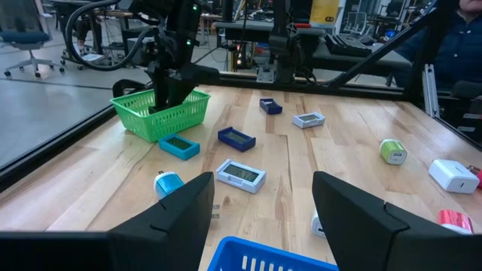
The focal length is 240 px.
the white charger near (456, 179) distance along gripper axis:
19.8 centimetres
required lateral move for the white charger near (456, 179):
Right
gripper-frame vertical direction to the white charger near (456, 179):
Down
